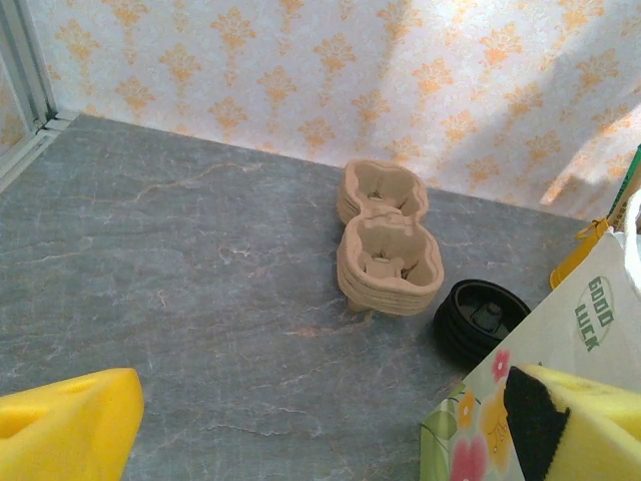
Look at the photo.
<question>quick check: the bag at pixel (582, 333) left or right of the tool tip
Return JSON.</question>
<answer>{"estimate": "right"}</answer>
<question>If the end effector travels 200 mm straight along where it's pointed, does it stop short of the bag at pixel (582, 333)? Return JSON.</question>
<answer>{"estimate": false}</answer>
